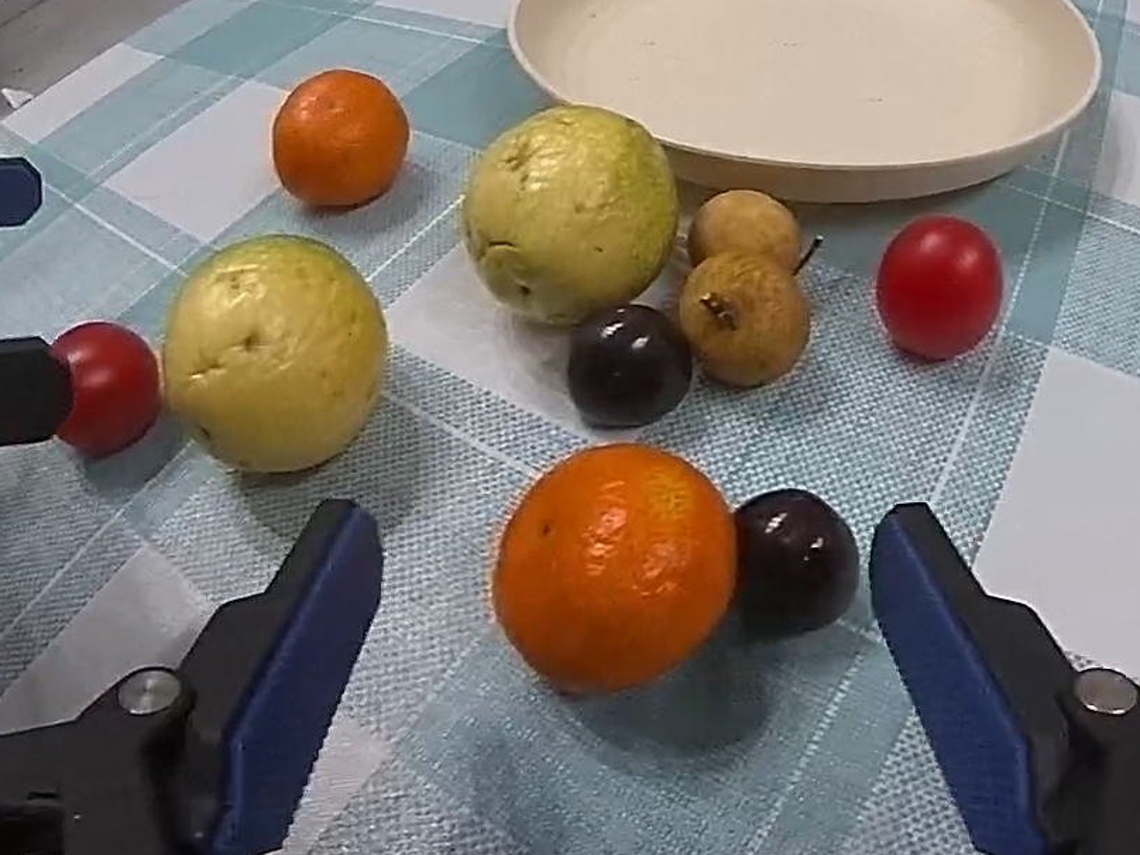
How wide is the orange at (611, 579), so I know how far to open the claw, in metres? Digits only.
0.039
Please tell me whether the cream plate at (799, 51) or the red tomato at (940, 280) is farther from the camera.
cream plate
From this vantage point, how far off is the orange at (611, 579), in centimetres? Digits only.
11.8
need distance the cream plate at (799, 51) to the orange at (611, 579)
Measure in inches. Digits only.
8.8
